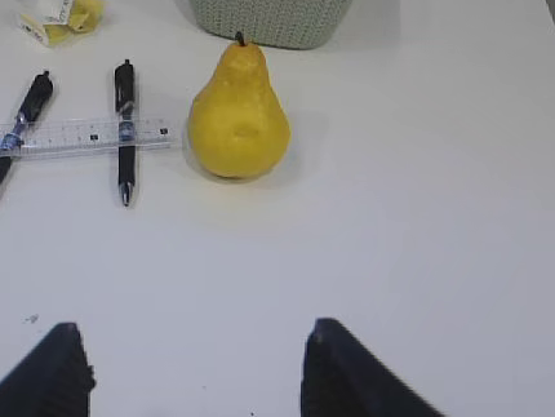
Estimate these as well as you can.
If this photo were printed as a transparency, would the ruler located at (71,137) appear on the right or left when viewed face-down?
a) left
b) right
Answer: b)
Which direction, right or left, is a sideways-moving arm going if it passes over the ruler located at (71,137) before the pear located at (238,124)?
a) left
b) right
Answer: b)
